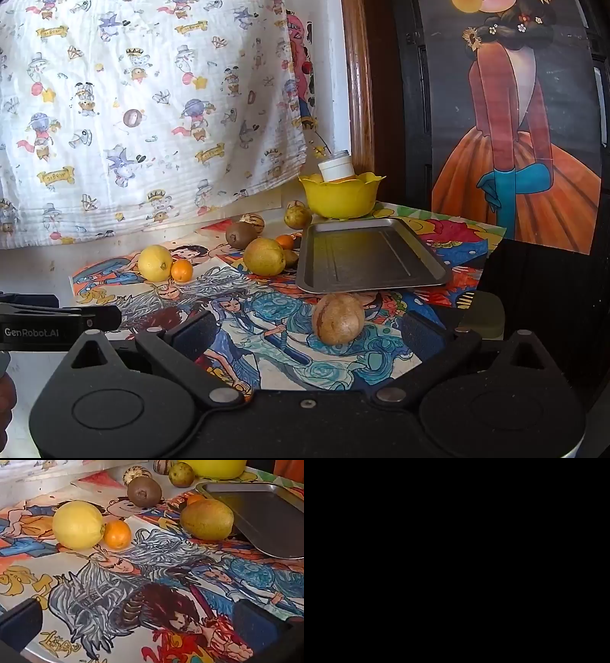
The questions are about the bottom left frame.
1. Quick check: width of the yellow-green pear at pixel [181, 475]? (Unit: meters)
Roughly 0.054 m
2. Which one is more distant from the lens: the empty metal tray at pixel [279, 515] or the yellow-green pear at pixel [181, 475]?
The yellow-green pear
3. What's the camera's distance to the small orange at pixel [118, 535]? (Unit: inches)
Roughly 13.2 in
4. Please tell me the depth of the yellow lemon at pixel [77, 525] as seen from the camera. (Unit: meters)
Roughly 0.313 m
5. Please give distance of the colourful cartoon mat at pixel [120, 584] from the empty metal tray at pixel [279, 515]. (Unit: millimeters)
Roughly 347 mm
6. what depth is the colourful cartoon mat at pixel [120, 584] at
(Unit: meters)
Roughly 0.277 m
